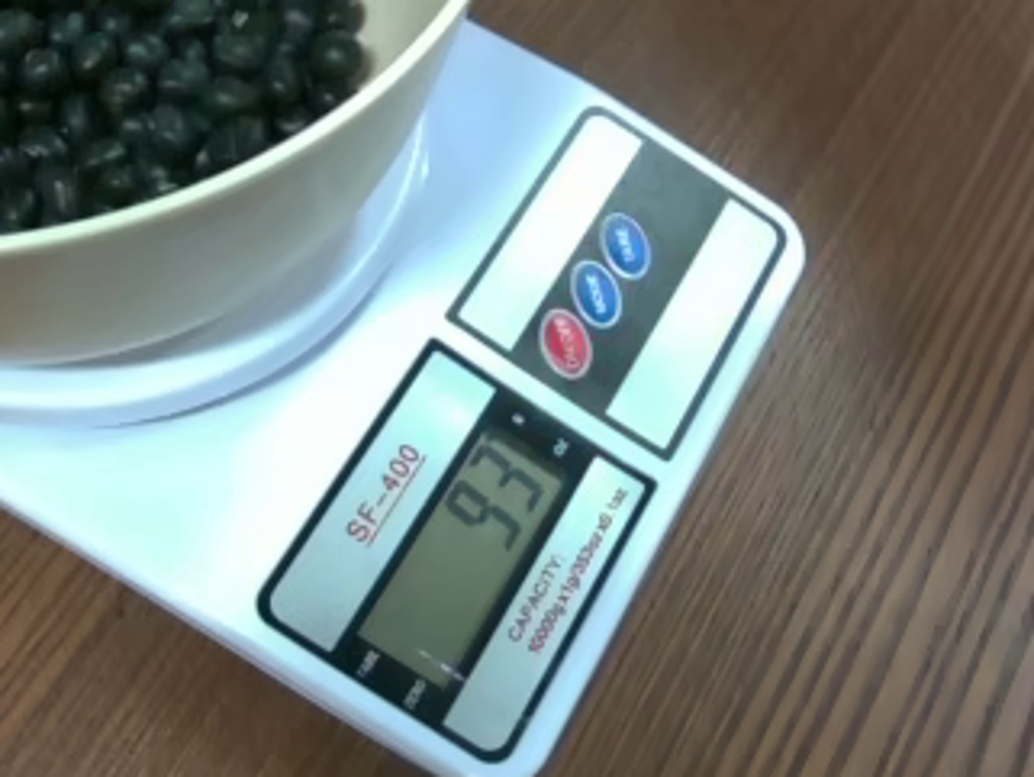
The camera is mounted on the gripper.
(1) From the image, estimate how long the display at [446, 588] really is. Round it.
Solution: 5 centimeters
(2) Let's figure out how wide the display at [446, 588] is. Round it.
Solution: 2 centimeters
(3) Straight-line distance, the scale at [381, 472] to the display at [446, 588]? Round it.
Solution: 3 centimeters
